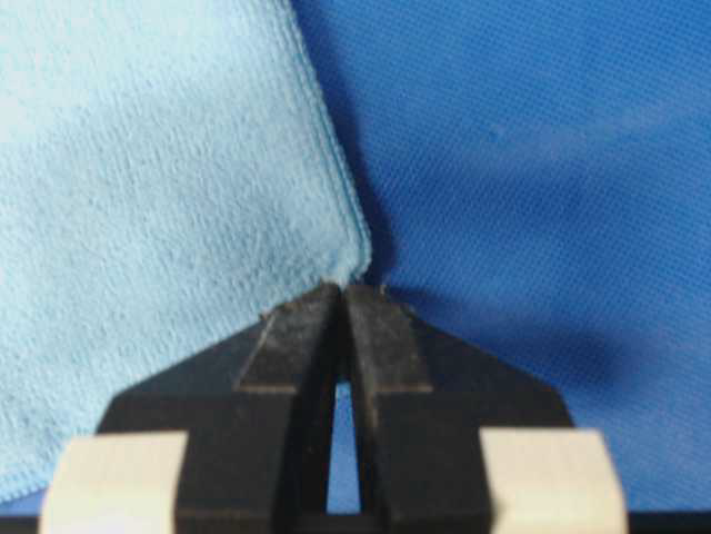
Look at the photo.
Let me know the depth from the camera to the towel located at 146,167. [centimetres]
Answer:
15.1 centimetres
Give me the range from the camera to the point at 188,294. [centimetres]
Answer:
16.5 centimetres
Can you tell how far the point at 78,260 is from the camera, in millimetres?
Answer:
166 millimetres
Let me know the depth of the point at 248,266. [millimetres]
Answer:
164 millimetres
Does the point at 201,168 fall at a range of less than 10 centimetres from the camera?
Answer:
no
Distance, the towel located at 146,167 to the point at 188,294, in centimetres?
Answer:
3.1 centimetres
